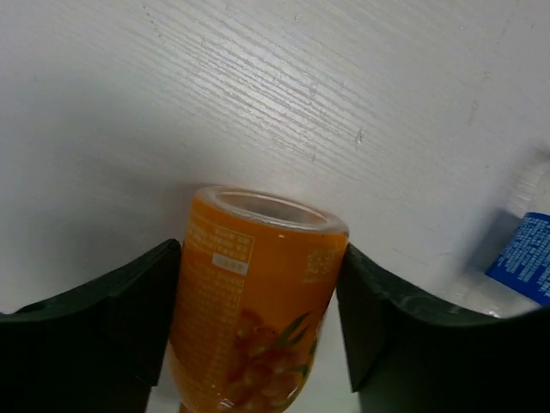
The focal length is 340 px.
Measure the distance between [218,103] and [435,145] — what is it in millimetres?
113

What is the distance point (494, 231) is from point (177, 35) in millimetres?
199

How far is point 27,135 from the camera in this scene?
5.47 inches

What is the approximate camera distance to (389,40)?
0.518 feet

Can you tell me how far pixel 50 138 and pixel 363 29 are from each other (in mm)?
147

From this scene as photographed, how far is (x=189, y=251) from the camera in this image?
11.8 centimetres

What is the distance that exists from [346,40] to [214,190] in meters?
0.092

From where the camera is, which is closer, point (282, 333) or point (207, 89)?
point (282, 333)

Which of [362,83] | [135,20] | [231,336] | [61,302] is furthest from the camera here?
[362,83]

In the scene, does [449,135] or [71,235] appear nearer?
[71,235]

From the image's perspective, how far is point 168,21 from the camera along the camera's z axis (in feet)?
0.455

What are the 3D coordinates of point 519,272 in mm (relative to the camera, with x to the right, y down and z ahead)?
(125, 31, 166)

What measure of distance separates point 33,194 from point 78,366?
0.106m

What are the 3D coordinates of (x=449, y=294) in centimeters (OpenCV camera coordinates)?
(10.9, 5.1, 20.1)

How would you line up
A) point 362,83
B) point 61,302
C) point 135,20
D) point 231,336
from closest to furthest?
point 61,302 → point 231,336 → point 135,20 → point 362,83

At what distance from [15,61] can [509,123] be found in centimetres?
23.6

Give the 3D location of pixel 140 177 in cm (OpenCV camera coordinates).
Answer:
(-5.8, -1.4, 15.1)

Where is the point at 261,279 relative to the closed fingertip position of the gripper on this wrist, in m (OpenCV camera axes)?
(0.003, 0.005, -0.041)

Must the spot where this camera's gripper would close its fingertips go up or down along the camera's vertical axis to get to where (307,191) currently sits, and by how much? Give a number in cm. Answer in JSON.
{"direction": "up", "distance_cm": 2.6}

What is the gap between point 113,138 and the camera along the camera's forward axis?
0.145m

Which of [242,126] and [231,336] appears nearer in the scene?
[231,336]

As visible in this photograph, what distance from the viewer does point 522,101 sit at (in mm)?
179

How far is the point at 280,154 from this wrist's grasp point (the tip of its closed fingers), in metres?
0.046

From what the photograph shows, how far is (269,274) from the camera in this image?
108mm

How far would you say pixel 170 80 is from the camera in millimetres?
144

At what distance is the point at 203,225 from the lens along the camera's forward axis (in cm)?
11.2

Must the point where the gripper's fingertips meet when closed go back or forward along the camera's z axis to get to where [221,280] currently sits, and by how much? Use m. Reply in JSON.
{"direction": "back", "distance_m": 0.039}
